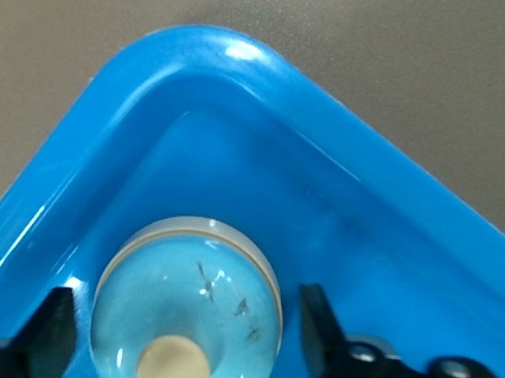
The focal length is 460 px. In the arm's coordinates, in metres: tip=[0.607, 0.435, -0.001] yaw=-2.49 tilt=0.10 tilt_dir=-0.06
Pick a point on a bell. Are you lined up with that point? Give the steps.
Bell: at (187, 313)
Spot straight below the gripper: (186, 300)
Error right in the image ≈ 0.006 m
Error up in the image ≈ 0.011 m (as if seen from straight overhead; perspective puts the point's pixel below the landing spot)
Image right, in the arm's axes = (cos(yaw), sin(yaw)) = (cos(-2.49), sin(-2.49)) = (-0.795, -0.606)
Image up, in the arm's axes = (-sin(yaw), cos(yaw)) = (0.606, -0.795)
Move = error right × image right + error up × image up = 0.006 × (-0.795, -0.606) + 0.011 × (0.606, -0.795) = (0.002, -0.012) m
Goal = tip + move = (0.607, 0.435) + (0.002, -0.012) = (0.609, 0.423) m
Distance to move = √(0.002² + (-0.012)²) = 0.012 m
Lined up (within 0.02 m)? 0.012 < 0.02, so yes
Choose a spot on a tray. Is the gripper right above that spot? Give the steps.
Tray: at (227, 78)
Spot straight below the gripper: (186, 300)
Error right in the image ≈ 0.017 m
Error up in the image ≈ 0.076 m
Image right, in the arm's axes = (cos(yaw), sin(yaw)) = (cos(-2.49), sin(-2.49)) = (-0.795, -0.606)
Image up, in the arm's axes = (-sin(yaw), cos(yaw)) = (0.606, -0.795)
Move = error right × image right + error up × image up = 0.017 × (-0.795, -0.606) + 0.076 × (0.606, -0.795) = (0.033, -0.071) m
Goal = tip + move = (0.607, 0.435) + (0.033, -0.071) = (0.640, 0.364) m
Distance to move = √(0.033² + (-0.071)²) = 0.078 m
Lined up (within 0.02 m)? 0.078 ≥ 0.02, so no
